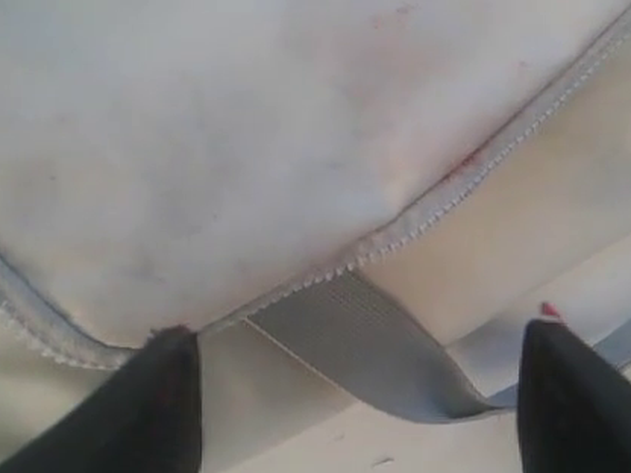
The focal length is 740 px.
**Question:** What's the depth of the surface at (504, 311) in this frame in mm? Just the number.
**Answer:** 278

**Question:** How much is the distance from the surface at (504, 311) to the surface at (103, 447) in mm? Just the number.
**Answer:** 215

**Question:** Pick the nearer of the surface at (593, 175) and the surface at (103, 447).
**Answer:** surface at (103, 447)

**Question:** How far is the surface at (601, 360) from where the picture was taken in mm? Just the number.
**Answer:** 100

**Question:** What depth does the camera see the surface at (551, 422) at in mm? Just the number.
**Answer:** 106

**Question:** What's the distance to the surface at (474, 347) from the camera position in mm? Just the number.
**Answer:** 273

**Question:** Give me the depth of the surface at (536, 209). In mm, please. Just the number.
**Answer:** 275

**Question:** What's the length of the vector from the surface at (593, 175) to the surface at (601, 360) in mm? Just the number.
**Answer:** 193

